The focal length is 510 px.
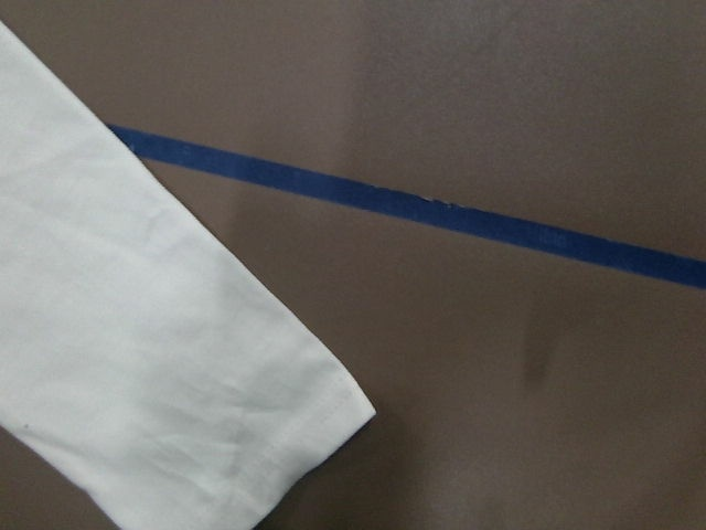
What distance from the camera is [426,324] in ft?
0.655

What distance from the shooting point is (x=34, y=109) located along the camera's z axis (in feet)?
0.666

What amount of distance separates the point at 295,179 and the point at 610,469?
0.549ft

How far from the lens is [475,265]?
196 millimetres

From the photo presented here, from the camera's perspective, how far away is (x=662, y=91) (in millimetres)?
183

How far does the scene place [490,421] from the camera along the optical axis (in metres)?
0.201

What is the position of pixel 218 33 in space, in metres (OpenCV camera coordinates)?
(-0.052, -0.088, 0.196)

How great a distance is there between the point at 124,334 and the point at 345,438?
0.100 meters

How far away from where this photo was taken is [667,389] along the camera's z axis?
193 mm

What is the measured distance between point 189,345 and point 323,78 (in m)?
0.118

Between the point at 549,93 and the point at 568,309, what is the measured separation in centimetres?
8.1

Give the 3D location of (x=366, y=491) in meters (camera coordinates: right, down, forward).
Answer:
(0.005, 0.094, 0.209)

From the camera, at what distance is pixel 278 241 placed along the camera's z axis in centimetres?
20.2

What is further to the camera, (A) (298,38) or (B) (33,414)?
(B) (33,414)

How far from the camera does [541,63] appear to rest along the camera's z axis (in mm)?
186

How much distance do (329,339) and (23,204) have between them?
0.136 meters

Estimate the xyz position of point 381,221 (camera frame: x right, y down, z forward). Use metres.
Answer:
(0.010, -0.016, 0.197)

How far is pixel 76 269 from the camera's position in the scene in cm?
20.9

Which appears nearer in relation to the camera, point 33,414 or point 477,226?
point 477,226

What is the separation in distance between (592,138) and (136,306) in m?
0.189
